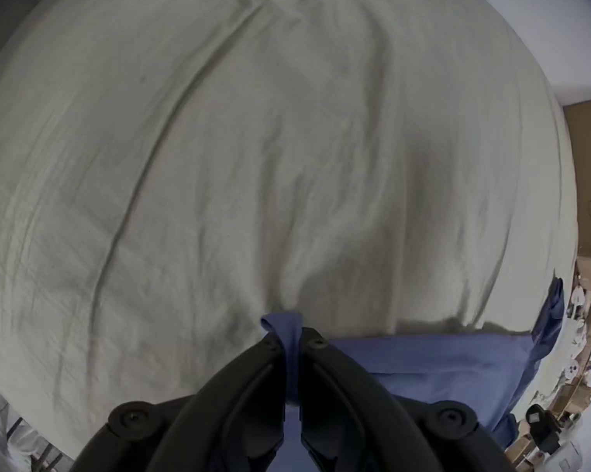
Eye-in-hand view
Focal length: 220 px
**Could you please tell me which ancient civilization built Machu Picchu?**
Machu Picchu was built by the Inca civilization.

**distance from camera to the blue short-sleeved shirt @ 443,368? Reply in plain English.**
0.125 meters or so.

**The spot at 426,178 is how far from the camera? Reply in plain English.**
Looks like 0.118 meters.

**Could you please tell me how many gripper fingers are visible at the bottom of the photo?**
There are two gripper fingers visible.

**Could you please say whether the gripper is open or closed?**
Closed on some fabric

**How far do you reckon the spot at 475,248 is from the blue short-sleeved shirt @ 443,368? Reply in plain English.**
approx 0.095 meters

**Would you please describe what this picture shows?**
A black two-fingered gripper is holding part of a piece of blue fabric over a surface covered with a wrinkled, pale cloth, with some clutter at the edges of the view.

